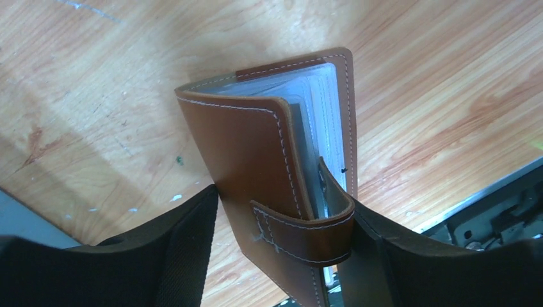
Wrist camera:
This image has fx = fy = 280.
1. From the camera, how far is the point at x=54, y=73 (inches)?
The depth is 4.7 inches.
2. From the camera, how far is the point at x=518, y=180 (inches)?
The depth is 8.2 inches.
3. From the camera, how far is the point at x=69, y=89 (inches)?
The depth is 4.8 inches.
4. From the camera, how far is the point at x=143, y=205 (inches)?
The depth is 6.3 inches.
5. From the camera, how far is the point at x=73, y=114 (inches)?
The depth is 5.1 inches.
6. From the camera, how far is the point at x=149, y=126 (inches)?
The depth is 5.4 inches.
